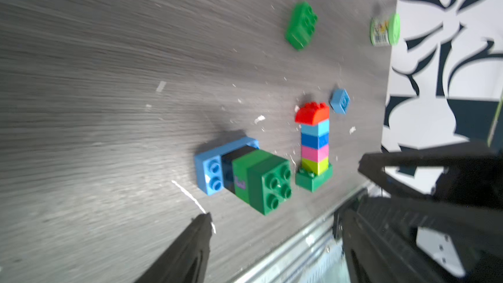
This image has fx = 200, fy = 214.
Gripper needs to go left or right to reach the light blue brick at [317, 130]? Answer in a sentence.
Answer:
To center on the light blue brick at [317, 130], the arm must translate right.
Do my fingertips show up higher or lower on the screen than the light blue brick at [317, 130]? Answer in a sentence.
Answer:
In the picture, the fingertips appear lower than the light blue brick at [317, 130].
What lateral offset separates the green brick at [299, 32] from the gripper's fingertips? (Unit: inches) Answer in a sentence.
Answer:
The lateral offset of the green brick at [299, 32] from the gripper fingertips is 1.3 in to the right.
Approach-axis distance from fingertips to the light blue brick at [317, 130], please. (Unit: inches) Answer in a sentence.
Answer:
Along the tool axis, the light blue brick at [317, 130] sits beyond the tool tip by 7.1 in.
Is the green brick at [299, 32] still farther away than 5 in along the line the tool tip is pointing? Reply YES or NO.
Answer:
YES
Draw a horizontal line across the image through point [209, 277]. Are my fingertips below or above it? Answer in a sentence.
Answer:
In the image, the fingertips are above point [209, 277].
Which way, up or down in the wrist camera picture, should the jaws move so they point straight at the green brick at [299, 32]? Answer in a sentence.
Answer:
Aiming the end effector at the green brick at [299, 32] requires, in the camera image, a move up.
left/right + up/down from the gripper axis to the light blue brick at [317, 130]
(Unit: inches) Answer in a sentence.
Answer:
Move the gripper 2.4 in to the right and 2.3 in down.
